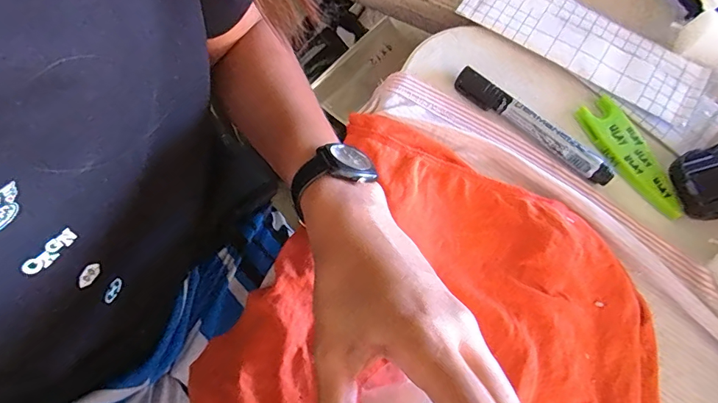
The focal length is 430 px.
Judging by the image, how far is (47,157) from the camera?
0.192m

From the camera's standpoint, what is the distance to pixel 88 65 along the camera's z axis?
0.187 metres

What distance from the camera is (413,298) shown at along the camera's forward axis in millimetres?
185

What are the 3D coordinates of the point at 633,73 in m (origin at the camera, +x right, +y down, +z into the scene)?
(0.222, -0.104, 0.347)

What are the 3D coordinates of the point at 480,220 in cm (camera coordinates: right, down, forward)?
(8.7, 1.3, 30.8)

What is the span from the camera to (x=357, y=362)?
0.197 m

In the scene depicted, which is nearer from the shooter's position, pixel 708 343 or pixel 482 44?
pixel 708 343

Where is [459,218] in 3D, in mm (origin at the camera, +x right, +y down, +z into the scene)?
(73, 12, 310)

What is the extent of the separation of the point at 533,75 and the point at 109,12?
30.3cm

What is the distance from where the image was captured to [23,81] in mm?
166

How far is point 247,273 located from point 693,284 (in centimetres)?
36.6

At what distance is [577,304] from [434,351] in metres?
0.170

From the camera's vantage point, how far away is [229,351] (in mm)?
284

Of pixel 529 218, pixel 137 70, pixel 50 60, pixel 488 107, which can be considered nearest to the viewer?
pixel 50 60

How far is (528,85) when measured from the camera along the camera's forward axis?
353 mm

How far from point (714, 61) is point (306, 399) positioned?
1.344 feet

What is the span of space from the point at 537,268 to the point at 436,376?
0.161m

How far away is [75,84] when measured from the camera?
0.184m

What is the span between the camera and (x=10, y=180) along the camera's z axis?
0.186 meters

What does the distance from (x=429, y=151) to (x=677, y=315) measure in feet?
0.676

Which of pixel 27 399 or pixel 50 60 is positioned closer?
pixel 50 60

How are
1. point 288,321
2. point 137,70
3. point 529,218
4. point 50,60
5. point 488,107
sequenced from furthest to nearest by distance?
point 488,107
point 529,218
point 288,321
point 137,70
point 50,60

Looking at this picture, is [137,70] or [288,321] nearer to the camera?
[137,70]
